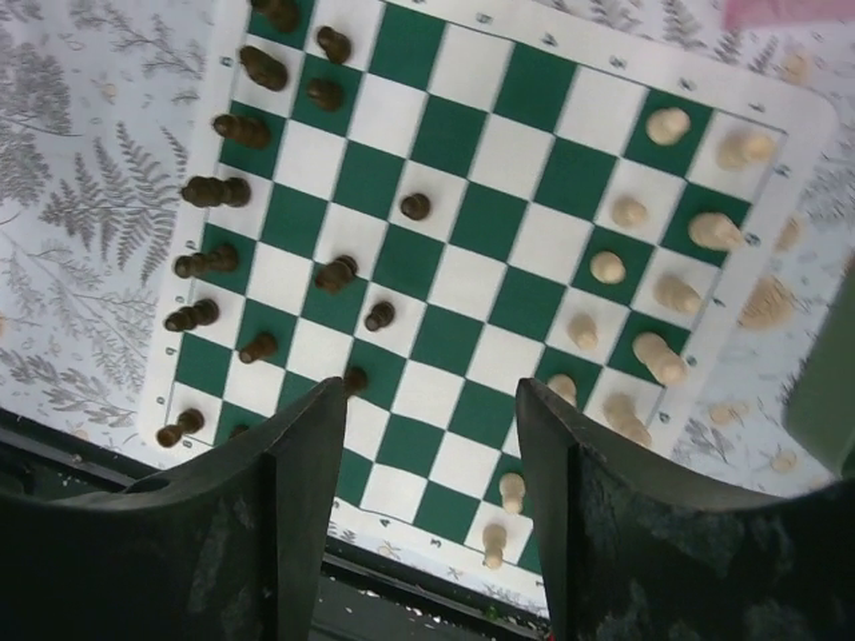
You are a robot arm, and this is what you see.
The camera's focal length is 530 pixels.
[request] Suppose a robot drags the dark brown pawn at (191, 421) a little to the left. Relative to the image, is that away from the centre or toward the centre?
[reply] away from the centre
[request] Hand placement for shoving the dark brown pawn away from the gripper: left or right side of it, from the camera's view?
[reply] right
